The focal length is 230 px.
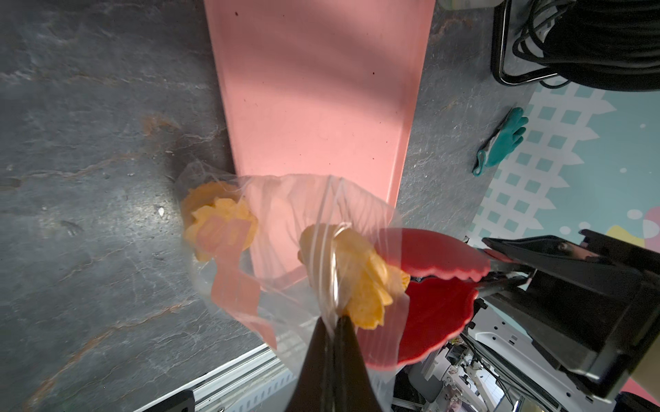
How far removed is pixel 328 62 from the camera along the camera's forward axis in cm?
19.7

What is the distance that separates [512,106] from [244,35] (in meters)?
0.629

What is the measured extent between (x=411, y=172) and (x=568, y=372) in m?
0.261

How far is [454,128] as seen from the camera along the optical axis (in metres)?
0.401

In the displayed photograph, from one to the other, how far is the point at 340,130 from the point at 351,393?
20.9cm

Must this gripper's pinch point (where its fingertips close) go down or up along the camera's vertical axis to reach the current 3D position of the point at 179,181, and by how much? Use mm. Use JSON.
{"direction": "up", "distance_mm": 63}

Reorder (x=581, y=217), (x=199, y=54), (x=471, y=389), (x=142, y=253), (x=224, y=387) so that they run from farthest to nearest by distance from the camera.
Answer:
(x=471, y=389) > (x=581, y=217) > (x=224, y=387) > (x=142, y=253) > (x=199, y=54)

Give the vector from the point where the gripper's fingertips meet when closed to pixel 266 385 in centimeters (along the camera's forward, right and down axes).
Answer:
(25.3, -9.9, 21.2)

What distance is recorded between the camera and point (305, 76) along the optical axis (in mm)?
189

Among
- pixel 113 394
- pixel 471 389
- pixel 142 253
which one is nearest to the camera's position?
pixel 142 253

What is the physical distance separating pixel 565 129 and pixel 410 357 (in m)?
0.782

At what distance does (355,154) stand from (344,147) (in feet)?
0.067

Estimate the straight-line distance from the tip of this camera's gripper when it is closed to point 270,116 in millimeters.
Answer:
153

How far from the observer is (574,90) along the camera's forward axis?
577 millimetres

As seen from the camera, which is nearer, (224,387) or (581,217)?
(224,387)

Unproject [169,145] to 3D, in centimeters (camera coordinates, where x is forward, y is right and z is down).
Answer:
(15.4, -10.9, -3.4)

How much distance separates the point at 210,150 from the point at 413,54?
0.233m

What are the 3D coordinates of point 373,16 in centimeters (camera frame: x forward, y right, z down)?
(20.6, 3.7, -15.4)

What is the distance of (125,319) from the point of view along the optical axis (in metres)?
0.181

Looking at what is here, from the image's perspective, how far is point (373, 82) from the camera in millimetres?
239

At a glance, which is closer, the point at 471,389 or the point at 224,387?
the point at 224,387

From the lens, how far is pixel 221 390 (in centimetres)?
29.0

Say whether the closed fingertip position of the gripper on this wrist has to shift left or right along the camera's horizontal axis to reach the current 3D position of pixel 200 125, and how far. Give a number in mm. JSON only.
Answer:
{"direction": "left", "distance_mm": 92}

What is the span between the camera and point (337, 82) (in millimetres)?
210

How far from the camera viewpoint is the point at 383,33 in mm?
220

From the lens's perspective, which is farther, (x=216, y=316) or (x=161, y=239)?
(x=216, y=316)

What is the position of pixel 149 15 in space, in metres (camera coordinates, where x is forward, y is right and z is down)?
(0.125, -0.099, -0.093)
